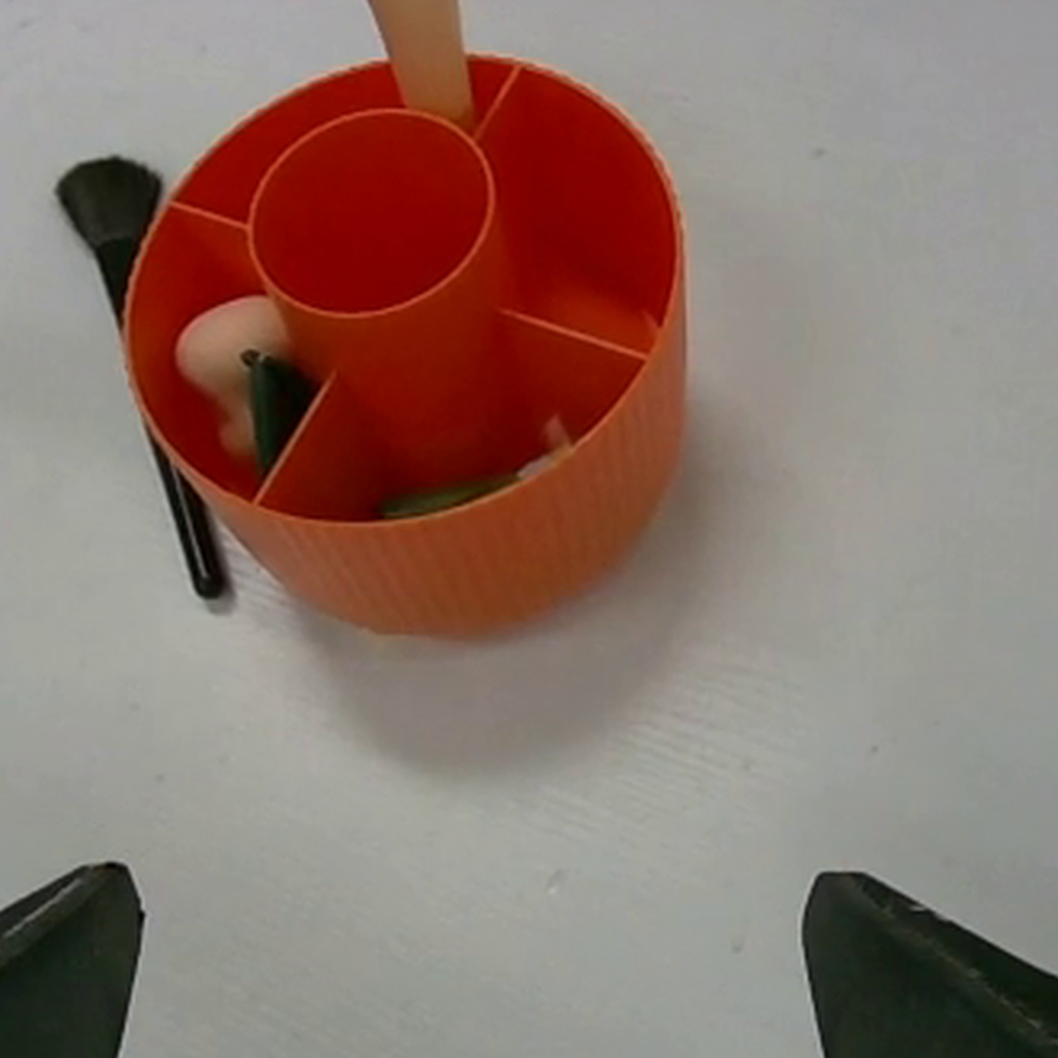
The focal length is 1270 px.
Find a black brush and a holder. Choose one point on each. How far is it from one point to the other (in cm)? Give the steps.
Black brush: pixel (107, 197), depth: about 46.1 cm
Holder: pixel (469, 283), depth: about 29.7 cm
Gap in the image plane: about 15.9 cm
Depth gap = 46.1 - 29.7 = 16.4 cm
Straight-line distance = sqrt(gap in the image plane^2 + depth gap^2) = sqrt(15.9^2 + 16.4^2) = 22.8 cm
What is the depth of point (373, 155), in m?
0.32
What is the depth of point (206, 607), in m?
0.41
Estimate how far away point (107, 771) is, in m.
0.40
